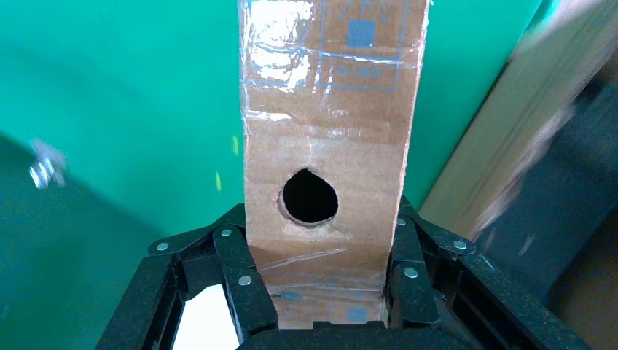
I want to know how far the surface at column 213, row 187 is from the camera. In cm, please. -> about 50.7 cm
Checking: how far is the surface at column 55, row 141 from my camera right now (cm)? -> about 56.1 cm
The surface at column 578, row 140 or the surface at column 34, row 106, farther from camera? -> the surface at column 34, row 106
